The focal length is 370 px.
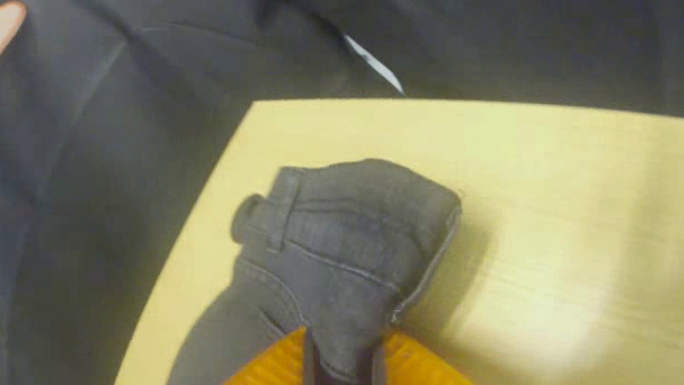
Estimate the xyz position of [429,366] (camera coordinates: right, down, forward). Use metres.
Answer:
(0.029, 0.066, 0.104)

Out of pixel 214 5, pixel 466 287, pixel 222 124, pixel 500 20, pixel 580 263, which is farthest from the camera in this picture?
pixel 222 124

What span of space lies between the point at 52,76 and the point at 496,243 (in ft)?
2.069

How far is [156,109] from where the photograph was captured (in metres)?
0.524

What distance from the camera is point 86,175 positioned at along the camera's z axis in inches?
18.66

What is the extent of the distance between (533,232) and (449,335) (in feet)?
0.247

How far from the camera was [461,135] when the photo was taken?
8.96 inches

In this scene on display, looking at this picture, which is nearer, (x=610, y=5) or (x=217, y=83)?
(x=610, y=5)

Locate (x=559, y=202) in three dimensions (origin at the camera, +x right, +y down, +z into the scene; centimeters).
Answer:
(11.4, 0.7, 16.4)

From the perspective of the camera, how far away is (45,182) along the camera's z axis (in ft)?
1.402

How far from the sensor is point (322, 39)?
2.006 feet

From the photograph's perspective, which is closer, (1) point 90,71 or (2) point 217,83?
(1) point 90,71

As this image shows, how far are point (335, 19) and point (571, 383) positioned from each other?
2.038 feet

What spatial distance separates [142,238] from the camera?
554 millimetres

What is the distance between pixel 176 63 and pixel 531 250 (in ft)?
1.935

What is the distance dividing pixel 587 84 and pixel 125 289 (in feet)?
2.810

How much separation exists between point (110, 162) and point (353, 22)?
0.480m

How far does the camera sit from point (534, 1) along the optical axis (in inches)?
13.25

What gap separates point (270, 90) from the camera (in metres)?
0.621

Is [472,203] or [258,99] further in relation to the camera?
[258,99]

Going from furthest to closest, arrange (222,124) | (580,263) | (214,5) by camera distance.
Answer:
(222,124)
(214,5)
(580,263)

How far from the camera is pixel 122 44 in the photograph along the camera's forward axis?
0.456 meters

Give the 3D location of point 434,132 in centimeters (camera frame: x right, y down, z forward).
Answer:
(6.6, -4.8, 24.4)
